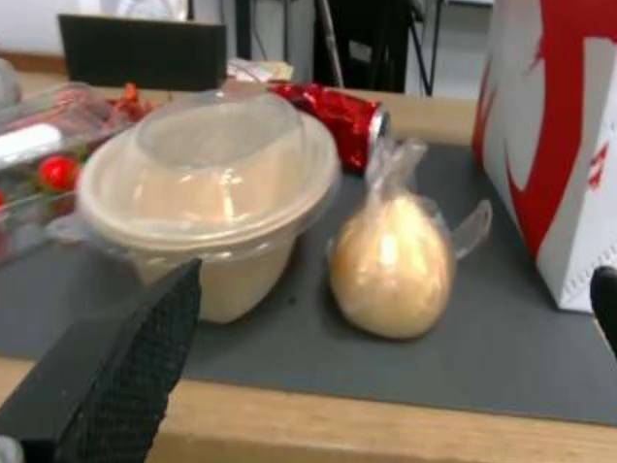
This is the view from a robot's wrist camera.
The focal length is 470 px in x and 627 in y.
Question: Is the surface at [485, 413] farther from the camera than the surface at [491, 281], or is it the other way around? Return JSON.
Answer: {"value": "surface at [491, 281]"}

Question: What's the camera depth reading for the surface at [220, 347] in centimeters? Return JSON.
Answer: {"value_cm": 27.9}

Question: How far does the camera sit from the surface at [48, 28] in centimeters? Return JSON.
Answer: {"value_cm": 86.5}

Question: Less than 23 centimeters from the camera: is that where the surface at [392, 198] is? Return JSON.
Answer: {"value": false}

